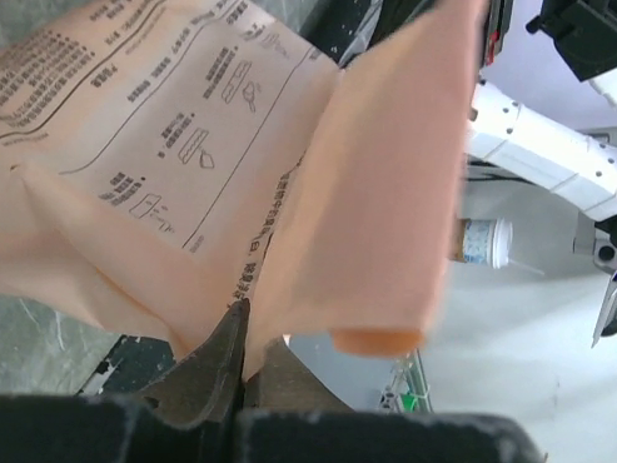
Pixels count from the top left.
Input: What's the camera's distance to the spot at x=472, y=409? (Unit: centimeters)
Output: Roughly 154.7 cm
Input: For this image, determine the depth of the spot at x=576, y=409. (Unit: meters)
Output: Roughly 1.381 m
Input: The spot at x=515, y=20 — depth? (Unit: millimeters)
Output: Roughly 712 mm
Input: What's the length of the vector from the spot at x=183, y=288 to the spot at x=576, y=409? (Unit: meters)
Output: Roughly 1.529 m
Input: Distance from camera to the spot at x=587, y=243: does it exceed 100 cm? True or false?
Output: False
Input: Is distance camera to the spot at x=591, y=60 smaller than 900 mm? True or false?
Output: True
